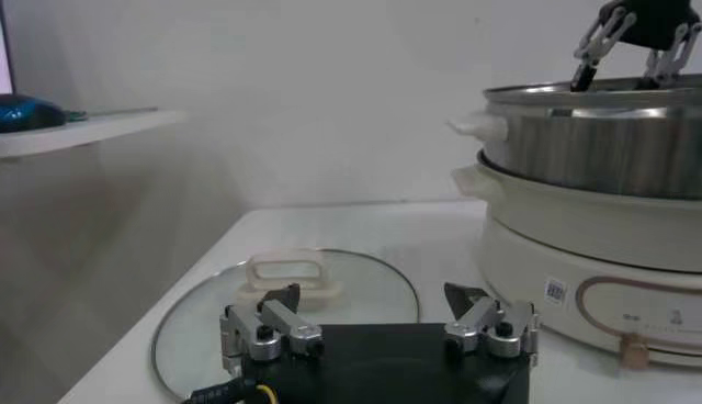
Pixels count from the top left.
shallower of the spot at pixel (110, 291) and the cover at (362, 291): The cover at (362, 291)
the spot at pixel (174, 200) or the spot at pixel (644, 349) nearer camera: The spot at pixel (644, 349)
